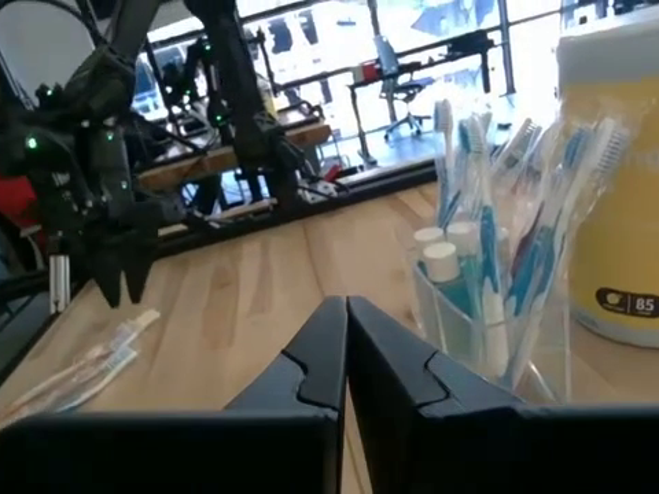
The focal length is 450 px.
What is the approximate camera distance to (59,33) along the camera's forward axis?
10.463ft

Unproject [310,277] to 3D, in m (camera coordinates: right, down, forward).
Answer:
(-0.023, 0.037, 0.540)

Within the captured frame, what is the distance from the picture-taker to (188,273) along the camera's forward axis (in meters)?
0.646

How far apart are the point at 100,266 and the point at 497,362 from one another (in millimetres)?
425

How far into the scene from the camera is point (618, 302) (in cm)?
31.4

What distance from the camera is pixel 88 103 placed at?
459 millimetres

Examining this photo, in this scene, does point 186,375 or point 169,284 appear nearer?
point 186,375

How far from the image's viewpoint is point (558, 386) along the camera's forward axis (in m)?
0.282

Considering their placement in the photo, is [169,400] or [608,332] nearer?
[608,332]

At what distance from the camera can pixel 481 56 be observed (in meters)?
4.305

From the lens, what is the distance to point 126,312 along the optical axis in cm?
57.0

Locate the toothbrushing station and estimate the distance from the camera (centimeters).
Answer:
(490, 309), 28.4 centimeters

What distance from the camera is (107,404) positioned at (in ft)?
1.307

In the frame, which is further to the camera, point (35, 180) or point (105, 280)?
point (105, 280)

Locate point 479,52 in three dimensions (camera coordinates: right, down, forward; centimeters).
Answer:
(144.2, -186.9, 429.7)

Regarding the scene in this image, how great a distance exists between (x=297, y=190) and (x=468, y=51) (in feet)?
13.896

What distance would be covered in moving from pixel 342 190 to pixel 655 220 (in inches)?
20.85

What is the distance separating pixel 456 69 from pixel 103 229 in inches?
177.27
